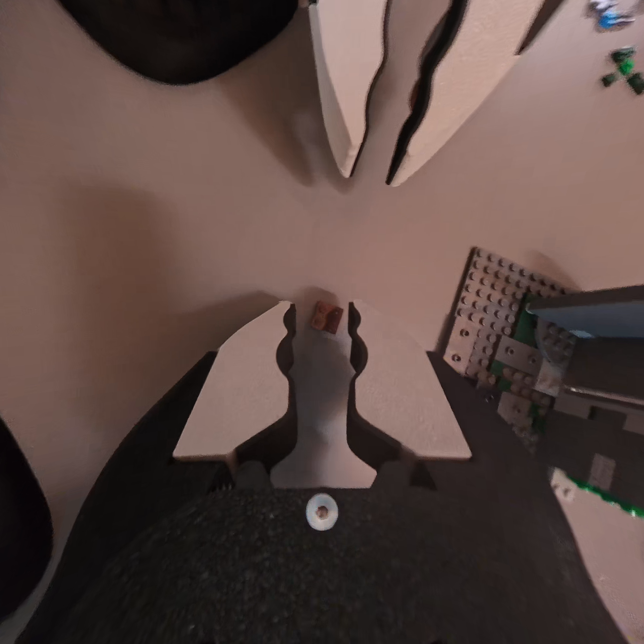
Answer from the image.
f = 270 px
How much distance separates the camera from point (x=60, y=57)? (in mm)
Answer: 145 mm.
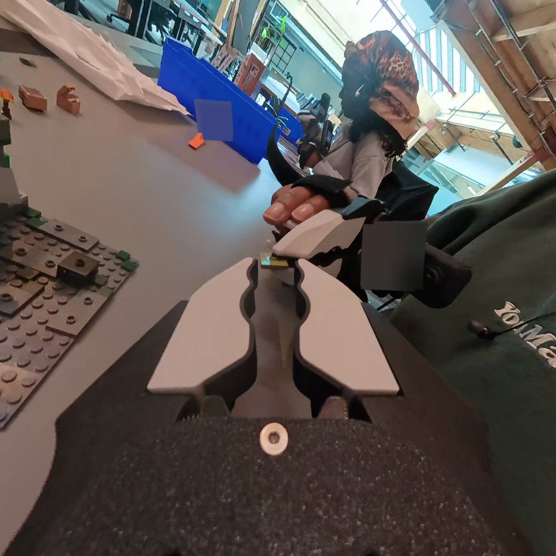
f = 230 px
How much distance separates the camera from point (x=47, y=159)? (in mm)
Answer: 219 mm.
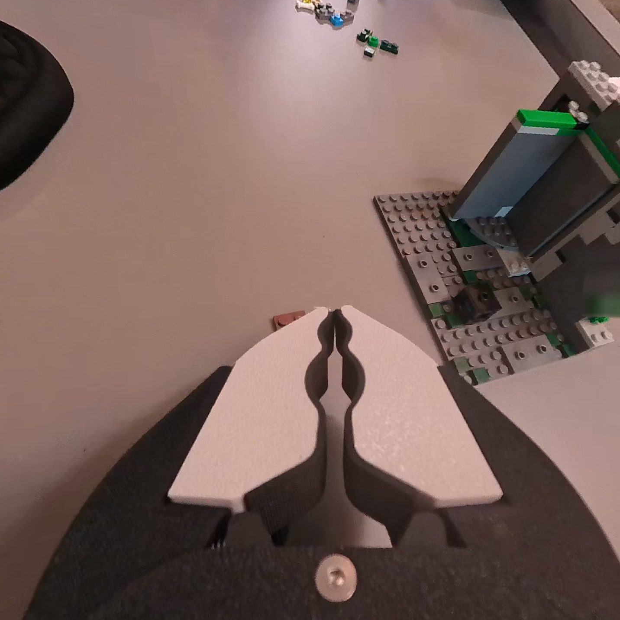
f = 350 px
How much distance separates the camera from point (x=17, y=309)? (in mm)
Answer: 156 mm.
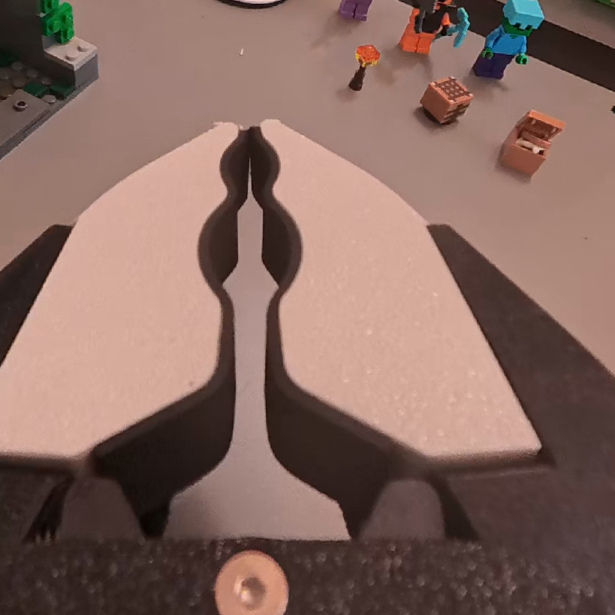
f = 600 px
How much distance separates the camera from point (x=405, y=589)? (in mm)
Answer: 58 mm.
